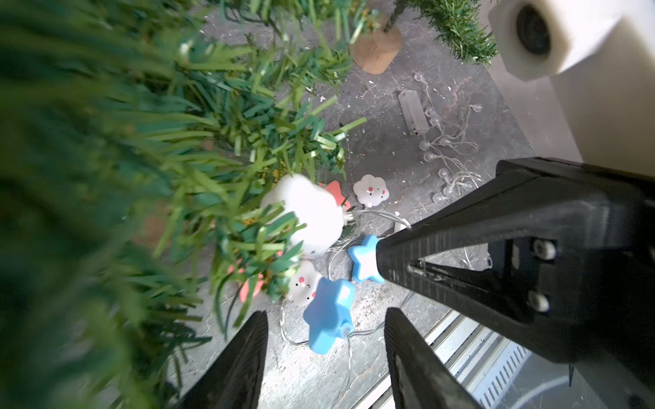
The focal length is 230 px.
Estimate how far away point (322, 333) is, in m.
0.187
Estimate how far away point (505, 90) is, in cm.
62.1
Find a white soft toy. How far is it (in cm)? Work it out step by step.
Location: (372, 191)
Opposite edges: (364, 176), (378, 204)
Apparent span = √((378 − 364)² + (204 − 176)²) = 31 px
Real span ≈ 4.5 cm
Depth = focal length × real span ÷ apparent span = 230 × 4.5 ÷ 31 = 33.4 cm
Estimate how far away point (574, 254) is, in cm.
7.8
